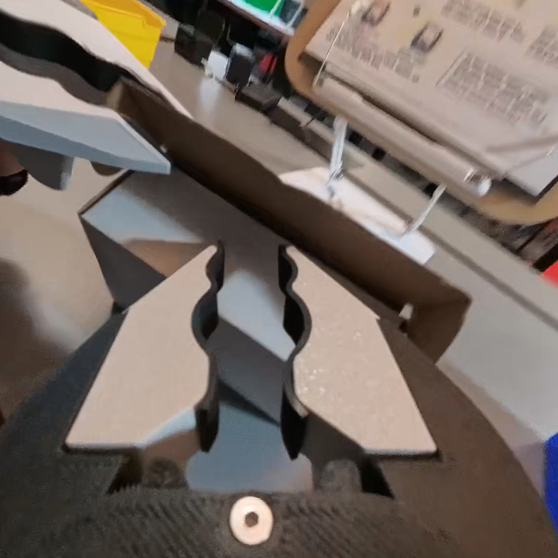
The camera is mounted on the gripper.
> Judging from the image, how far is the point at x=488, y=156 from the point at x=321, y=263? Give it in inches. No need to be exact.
They're about 11 inches apart.
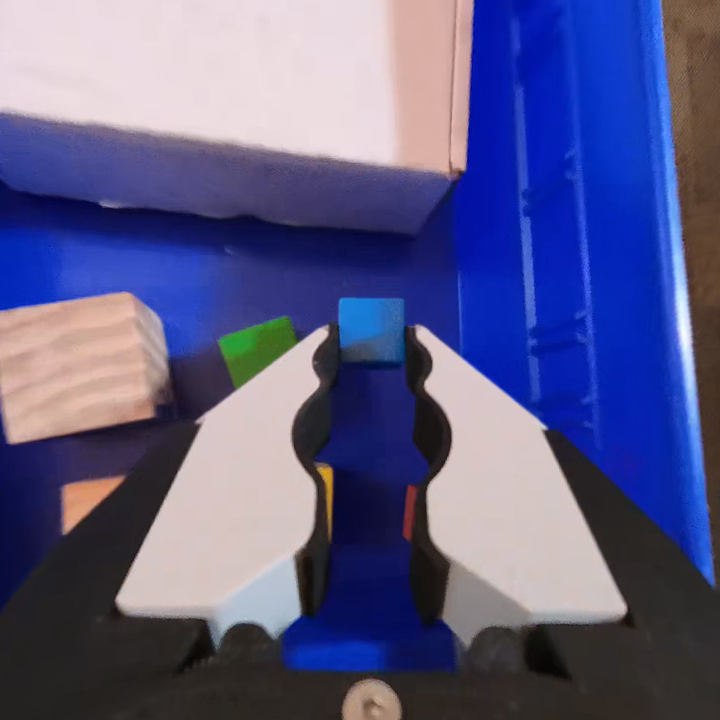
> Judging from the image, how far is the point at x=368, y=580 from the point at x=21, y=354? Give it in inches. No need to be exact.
They're about 5 inches apart.
